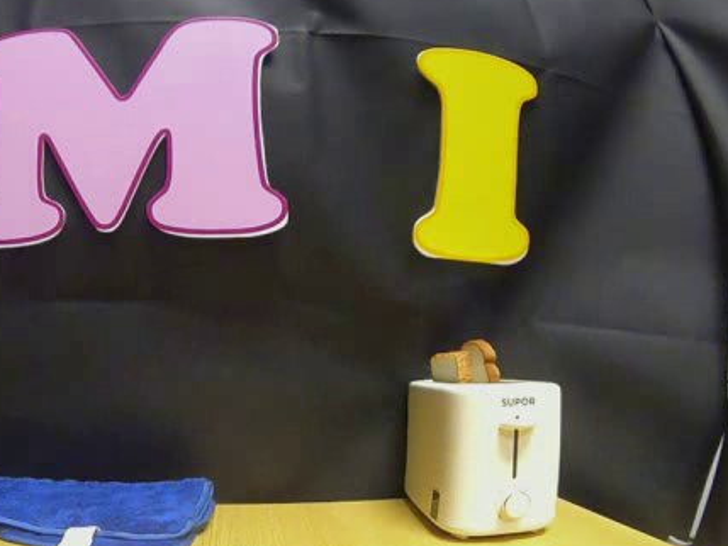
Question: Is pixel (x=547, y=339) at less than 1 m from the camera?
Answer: yes

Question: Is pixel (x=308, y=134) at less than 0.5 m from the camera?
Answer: no

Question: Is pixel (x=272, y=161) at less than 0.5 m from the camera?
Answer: no

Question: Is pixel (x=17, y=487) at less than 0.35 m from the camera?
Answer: no

